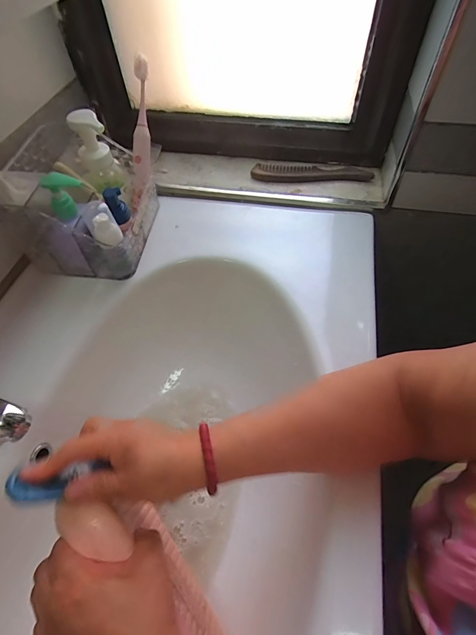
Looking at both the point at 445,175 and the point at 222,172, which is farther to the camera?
the point at 222,172

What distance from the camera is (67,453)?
25.9cm

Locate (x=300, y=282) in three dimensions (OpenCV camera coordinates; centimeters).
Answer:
(9.4, -5.3, 50.5)

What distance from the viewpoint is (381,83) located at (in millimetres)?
555

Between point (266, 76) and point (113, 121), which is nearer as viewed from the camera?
point (113, 121)

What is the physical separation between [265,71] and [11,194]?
861 mm

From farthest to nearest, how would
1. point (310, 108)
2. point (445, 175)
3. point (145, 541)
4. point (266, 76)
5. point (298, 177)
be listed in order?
point (310, 108) > point (266, 76) > point (298, 177) > point (445, 175) > point (145, 541)

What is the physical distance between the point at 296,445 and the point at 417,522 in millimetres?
184

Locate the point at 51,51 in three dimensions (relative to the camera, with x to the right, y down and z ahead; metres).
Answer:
(-0.264, -0.375, 0.477)

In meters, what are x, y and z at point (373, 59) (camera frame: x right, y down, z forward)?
(0.186, -0.356, 0.466)

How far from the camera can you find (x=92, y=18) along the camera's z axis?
0.481 meters

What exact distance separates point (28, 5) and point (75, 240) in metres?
0.265

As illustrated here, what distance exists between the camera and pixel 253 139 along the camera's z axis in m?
0.588

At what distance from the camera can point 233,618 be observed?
34.4 cm

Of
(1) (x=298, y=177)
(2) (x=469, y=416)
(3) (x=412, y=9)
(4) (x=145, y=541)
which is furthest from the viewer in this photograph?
(1) (x=298, y=177)

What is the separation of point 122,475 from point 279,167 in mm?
526

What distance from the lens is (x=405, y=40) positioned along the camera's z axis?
0.429 meters

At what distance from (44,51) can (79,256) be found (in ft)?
0.962

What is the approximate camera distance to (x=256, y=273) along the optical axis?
470mm

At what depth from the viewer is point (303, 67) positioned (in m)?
0.893

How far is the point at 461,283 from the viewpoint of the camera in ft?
1.872

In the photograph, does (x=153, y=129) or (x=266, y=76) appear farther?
(x=266, y=76)

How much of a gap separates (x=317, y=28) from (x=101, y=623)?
953 millimetres
